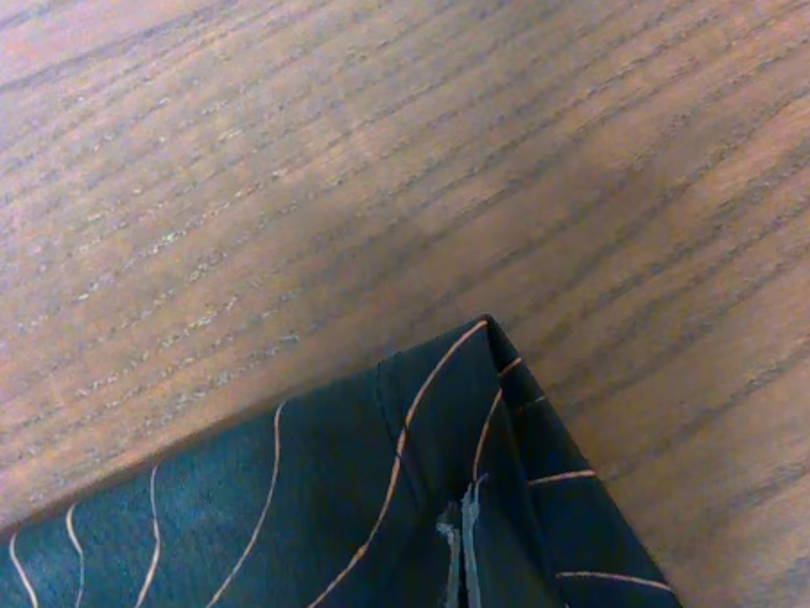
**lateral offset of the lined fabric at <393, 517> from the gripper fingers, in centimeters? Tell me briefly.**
Roughly 1.1 cm left for the lined fabric at <393, 517>.

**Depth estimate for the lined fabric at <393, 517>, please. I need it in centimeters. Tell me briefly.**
Looks like 10.0 cm.

